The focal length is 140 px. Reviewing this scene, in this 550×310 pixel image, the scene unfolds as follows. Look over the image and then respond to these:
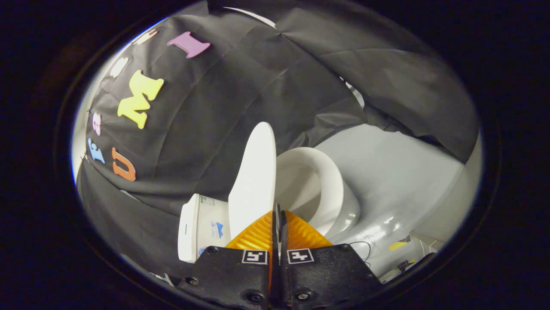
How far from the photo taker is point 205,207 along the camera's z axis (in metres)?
0.477

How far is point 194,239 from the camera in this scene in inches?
12.37

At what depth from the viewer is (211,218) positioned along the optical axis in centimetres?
44.7
